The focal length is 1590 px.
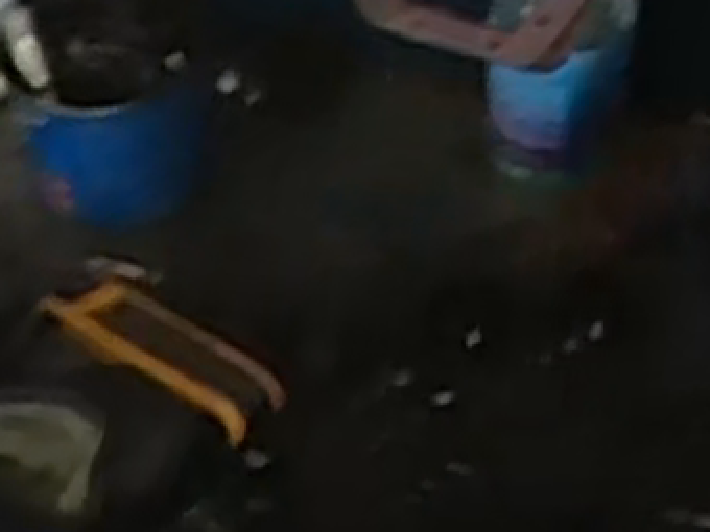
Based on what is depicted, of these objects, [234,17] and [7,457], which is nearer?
[7,457]

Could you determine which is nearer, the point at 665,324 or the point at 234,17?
the point at 665,324

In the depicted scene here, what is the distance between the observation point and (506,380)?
0.751 metres

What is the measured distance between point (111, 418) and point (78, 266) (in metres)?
0.135

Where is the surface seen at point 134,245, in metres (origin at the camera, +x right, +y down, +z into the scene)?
(-0.112, -0.010, 0.829)

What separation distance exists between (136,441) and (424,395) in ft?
0.439

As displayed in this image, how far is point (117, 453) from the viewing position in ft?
2.356

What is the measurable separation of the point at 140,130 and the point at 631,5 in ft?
0.829

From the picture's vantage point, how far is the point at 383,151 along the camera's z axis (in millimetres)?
859

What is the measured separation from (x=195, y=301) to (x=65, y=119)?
10.8cm

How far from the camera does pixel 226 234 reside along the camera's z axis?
802 mm

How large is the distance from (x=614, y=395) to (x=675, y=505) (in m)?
0.060

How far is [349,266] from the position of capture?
2.593 feet

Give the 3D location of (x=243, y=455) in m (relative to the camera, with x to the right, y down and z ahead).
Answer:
(-0.050, 0.087, 0.729)

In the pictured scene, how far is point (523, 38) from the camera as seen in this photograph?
0.581 m

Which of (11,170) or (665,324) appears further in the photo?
(11,170)

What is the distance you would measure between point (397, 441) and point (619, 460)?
0.342ft

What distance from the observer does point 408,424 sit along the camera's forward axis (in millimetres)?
738

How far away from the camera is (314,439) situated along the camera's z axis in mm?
734

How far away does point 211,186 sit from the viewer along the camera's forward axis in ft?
2.728

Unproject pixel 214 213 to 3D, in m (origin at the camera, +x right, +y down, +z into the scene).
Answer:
(-0.071, -0.026, 0.817)
